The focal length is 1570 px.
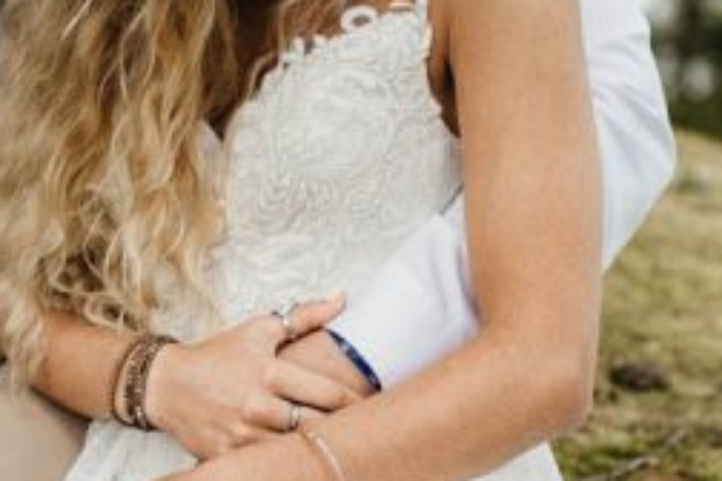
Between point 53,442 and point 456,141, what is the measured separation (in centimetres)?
73

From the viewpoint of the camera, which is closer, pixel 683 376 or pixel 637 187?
pixel 637 187

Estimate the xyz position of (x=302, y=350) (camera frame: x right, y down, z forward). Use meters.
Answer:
(-0.08, 0.15, 2.14)

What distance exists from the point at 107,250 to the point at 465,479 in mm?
647

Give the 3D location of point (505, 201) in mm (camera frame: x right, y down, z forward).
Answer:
(185, -50, 2021)

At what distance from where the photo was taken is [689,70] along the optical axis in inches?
367

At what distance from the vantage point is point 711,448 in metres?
3.24

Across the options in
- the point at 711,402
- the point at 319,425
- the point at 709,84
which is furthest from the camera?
the point at 709,84

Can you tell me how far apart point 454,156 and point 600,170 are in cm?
27

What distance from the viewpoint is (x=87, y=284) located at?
2.37 m

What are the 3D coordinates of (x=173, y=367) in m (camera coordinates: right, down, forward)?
(-0.26, 0.18, 2.17)

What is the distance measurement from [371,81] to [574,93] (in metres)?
0.31

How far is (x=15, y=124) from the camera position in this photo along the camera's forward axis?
7.84 feet

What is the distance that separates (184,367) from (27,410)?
0.93 feet

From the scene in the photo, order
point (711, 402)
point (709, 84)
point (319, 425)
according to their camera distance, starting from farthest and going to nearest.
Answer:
point (709, 84) > point (711, 402) > point (319, 425)

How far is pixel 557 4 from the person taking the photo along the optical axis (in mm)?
2113

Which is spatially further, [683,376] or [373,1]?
[683,376]

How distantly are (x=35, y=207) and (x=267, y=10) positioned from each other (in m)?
0.47

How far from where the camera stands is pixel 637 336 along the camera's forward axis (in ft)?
12.5

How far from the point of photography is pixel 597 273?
2.06 metres

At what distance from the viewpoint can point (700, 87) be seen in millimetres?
8994

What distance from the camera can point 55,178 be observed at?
231 centimetres

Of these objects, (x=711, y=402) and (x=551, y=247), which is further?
(x=711, y=402)
